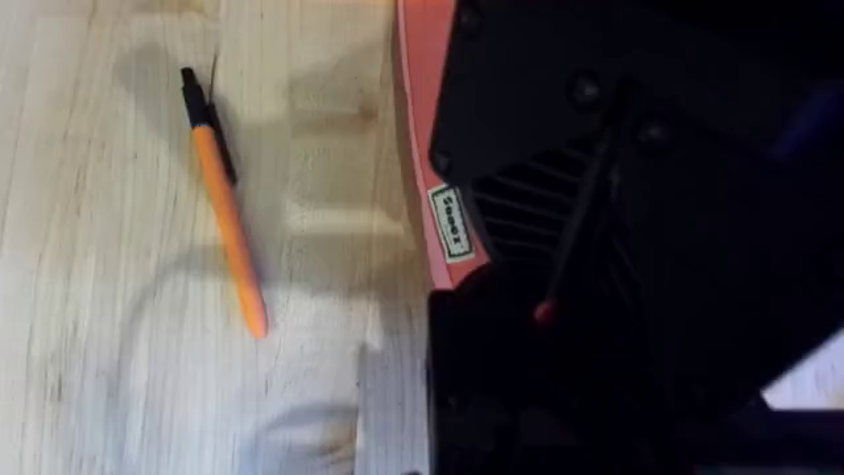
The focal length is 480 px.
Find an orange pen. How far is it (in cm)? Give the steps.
Pixel: (201, 114)
Opposite edges: (187, 69), (262, 337)
Size in pixels = √((262 - 187)² + (337 - 69)²) = 278 px
Real size ≈ 14.6 cm
Distance = focal length × real size / size in pixels = 480 × 14.6 / 278 = 25.2 cm
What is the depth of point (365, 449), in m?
0.248
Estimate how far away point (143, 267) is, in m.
0.246
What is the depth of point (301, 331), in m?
0.251
